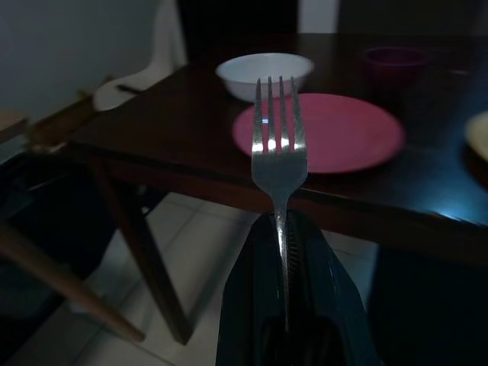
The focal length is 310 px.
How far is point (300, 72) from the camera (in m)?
0.518
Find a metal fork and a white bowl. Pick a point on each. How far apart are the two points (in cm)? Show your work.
Metal fork: pixel (280, 171), depth ≈ 11.7 cm
White bowl: pixel (239, 72), depth ≈ 54.9 cm
Gap in the image plane ≈ 18.9 cm
Depth gap = 54.9 − 11.7 = 43.2 cm
Distance = √(gap in the image plane² + depth gap²) = √(18.9² + 43.2²) = 47.2 cm
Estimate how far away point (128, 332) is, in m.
0.821
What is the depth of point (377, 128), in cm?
38.1
